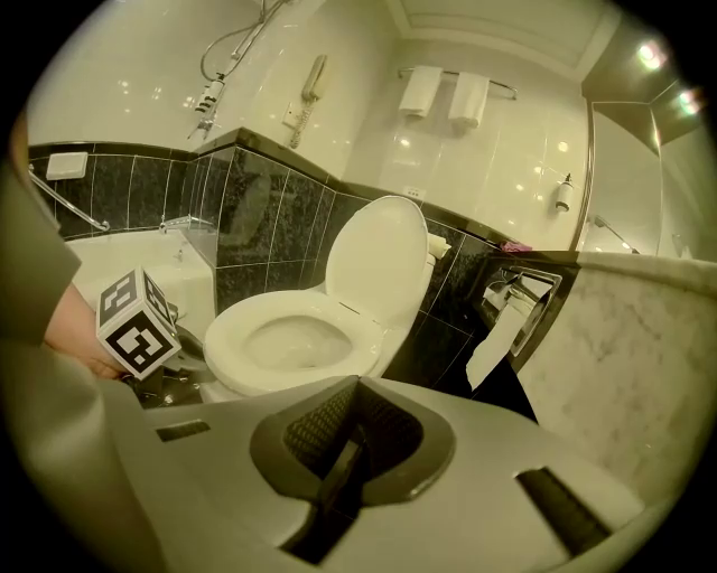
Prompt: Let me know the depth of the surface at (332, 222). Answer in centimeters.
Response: 90.6 centimeters

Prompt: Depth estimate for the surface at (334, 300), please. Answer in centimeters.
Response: 60.9 centimeters

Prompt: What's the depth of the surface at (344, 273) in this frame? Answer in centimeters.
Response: 63.2 centimeters

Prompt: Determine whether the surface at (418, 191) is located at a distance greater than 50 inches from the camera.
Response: No

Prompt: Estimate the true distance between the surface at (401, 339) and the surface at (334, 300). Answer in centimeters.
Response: 28.0 centimeters

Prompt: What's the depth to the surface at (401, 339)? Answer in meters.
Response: 0.581 meters

